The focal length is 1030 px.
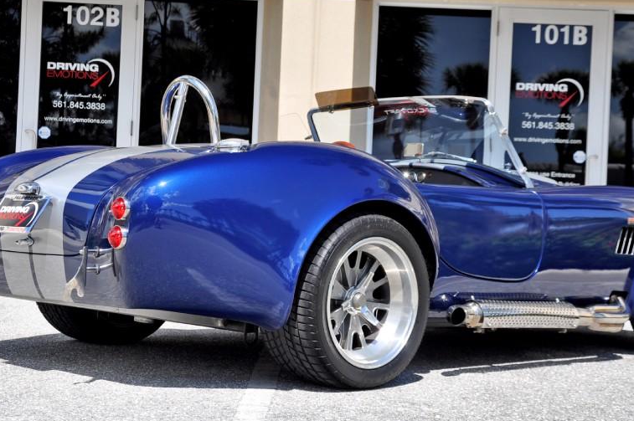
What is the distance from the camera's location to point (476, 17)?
10174mm

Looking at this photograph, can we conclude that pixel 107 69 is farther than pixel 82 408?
Yes

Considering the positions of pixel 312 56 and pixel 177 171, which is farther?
pixel 312 56

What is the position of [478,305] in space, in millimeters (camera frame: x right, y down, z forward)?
(694, 407, 4408)

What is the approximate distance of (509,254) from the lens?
4.64 meters

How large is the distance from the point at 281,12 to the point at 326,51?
57cm

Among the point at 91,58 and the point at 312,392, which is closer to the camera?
the point at 312,392

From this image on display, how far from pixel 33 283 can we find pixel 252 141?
20.8 feet

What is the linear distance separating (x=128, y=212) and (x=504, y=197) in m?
1.86

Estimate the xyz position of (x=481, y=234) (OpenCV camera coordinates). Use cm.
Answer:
(73, 11, 454)

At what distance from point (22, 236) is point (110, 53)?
6624 mm

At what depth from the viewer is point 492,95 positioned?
10074mm

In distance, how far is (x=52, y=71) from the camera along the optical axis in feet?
33.7

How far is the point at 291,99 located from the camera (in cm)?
980

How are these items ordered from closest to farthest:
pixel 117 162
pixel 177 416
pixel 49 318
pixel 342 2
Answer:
1. pixel 177 416
2. pixel 117 162
3. pixel 49 318
4. pixel 342 2

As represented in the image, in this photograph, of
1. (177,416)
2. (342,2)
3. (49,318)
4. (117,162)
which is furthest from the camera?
(342,2)

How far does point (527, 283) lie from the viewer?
474 cm

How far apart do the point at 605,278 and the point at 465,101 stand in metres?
1.12

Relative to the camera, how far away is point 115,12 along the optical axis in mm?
10253

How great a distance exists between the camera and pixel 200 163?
12.2ft

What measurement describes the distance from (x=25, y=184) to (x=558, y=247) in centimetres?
243

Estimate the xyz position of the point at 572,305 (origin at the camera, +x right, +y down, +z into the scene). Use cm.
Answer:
(120, 45, 483)

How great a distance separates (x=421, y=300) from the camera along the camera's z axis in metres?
4.18
